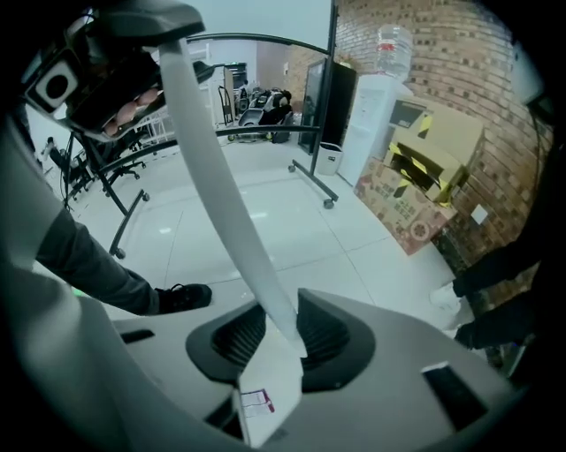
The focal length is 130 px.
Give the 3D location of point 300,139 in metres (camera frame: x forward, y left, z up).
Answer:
(1.562, -0.239, 1.086)

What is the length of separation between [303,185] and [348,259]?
606 millimetres

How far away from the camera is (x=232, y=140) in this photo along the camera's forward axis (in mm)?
1722

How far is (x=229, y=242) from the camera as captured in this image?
0.219 feet

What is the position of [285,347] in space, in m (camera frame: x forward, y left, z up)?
(0.322, -0.010, -0.382)

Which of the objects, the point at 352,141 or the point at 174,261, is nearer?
the point at 174,261

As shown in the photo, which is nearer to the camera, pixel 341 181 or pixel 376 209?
pixel 376 209

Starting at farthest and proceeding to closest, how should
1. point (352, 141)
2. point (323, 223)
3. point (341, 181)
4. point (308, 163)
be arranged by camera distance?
point (308, 163) → point (341, 181) → point (352, 141) → point (323, 223)

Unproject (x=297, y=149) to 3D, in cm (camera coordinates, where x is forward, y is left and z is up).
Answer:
(156.0, -20.0, 93.5)

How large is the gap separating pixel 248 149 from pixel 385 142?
1402mm

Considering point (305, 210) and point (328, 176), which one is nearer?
point (305, 210)

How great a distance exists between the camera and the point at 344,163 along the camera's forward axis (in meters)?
1.00

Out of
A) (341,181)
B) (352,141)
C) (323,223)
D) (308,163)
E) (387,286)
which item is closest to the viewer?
(387,286)

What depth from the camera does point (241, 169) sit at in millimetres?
1092

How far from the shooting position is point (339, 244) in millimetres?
605

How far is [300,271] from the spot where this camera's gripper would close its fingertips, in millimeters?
432

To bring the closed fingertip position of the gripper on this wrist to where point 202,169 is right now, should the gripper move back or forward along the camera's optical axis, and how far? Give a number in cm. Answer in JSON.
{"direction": "back", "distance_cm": 5.1}

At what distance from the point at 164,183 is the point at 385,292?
1.68 m

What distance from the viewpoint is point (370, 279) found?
0.49m

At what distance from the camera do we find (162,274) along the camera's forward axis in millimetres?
431

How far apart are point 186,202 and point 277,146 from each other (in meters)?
1.37

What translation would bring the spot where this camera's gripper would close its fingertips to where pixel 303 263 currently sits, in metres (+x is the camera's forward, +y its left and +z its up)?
(0.426, -0.097, -0.113)

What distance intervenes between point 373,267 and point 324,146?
109.5 cm

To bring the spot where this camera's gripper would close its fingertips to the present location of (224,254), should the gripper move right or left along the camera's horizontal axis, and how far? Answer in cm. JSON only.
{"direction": "left", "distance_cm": 23.9}

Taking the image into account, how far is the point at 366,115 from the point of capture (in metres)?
0.67

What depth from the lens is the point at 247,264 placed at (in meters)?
0.07

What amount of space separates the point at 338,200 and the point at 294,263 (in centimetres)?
55.8
